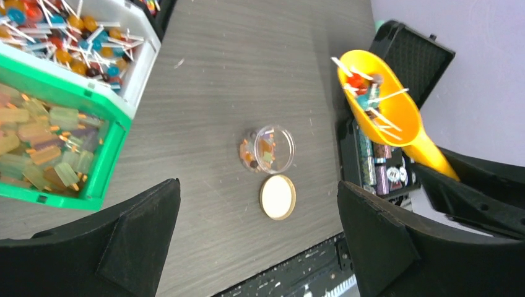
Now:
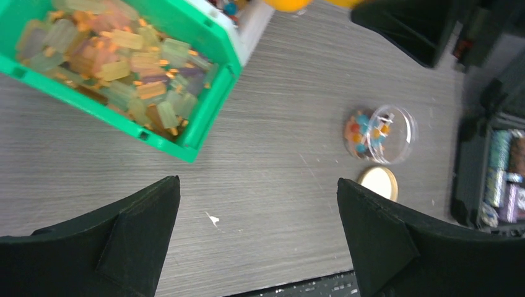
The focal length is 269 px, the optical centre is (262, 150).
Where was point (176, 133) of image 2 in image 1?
[77, 188]
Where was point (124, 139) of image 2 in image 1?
[23, 205]
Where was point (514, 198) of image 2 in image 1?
[384, 176]
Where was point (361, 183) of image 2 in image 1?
[263, 192]
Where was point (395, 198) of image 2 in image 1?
[296, 198]
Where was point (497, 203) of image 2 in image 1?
[373, 182]
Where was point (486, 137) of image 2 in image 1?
[353, 134]
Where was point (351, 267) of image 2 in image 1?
[270, 264]
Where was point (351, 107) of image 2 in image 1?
[242, 131]
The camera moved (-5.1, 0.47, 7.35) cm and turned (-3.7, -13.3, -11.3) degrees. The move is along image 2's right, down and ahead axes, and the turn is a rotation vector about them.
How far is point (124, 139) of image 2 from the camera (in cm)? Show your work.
Same point in image 1: (23, 205)
Lens distortion: small
Without the rotation = (23, 205) rotated by (3.7, 13.3, 11.3) degrees = (114, 146)
Disparity in x = 114 - 124 = -10 px
Pixels from centre = 114 - 262 = -148 px
Depth = (focal length × move right - pixels from centre × move ahead) / disparity = (269 × (-5.1) - (-148) × 7.35) / (-10) = (-1371.9 - (-1087.8)) / (-10) = -284.1 / (-10) = 28.4 cm
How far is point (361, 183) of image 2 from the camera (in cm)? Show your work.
Same point in image 1: (263, 192)
Lens distortion: small
Without the rotation = (263, 192) rotated by (3.7, 13.3, 11.3) degrees = (319, 181)
Disparity in x = 319 - 361 = -42 px
Pixels from centre = 319 - 262 = 57 px
Depth = (focal length × move right - pixels from centre × move ahead) / disparity = (269 × (-5.1) - 57 × 7.35) / (-42) = (-1371.9 - 418.95) / (-42) = -1790.85 / (-42) = 42.6 cm
